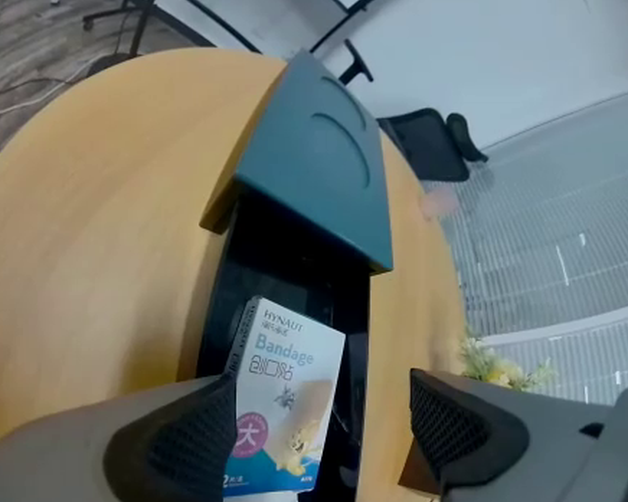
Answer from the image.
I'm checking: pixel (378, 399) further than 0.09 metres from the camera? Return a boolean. True
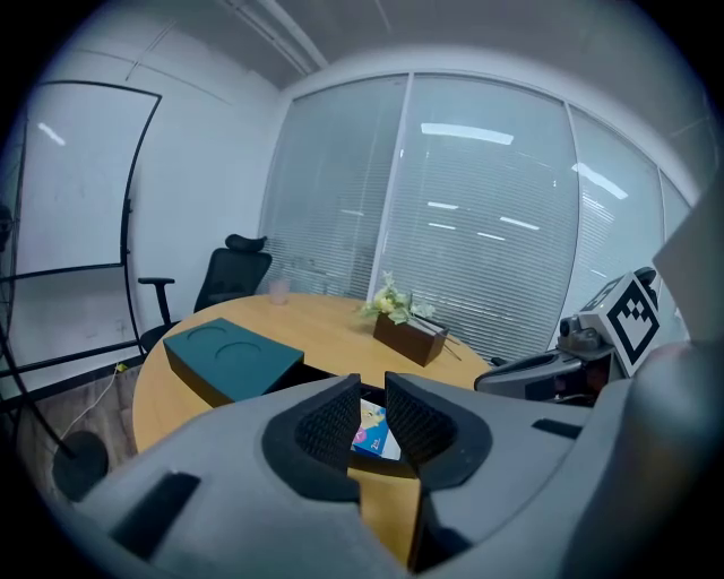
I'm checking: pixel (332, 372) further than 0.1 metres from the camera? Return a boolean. True
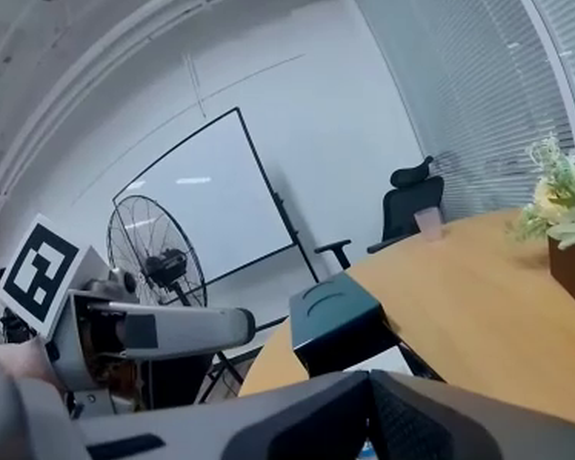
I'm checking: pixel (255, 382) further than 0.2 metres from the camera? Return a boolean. True
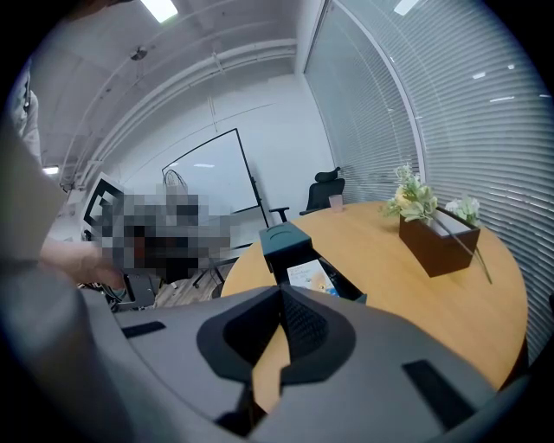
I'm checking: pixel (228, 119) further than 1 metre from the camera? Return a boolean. True
